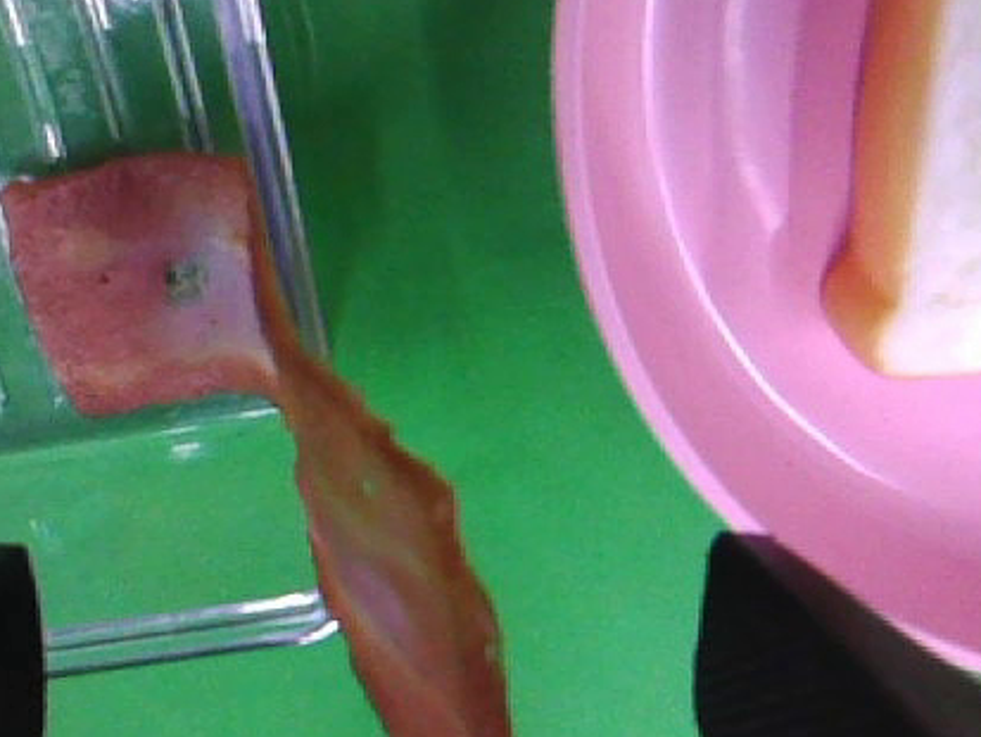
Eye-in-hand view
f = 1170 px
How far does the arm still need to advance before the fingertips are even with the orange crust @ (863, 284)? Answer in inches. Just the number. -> 2.2
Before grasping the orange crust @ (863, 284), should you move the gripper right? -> Yep.
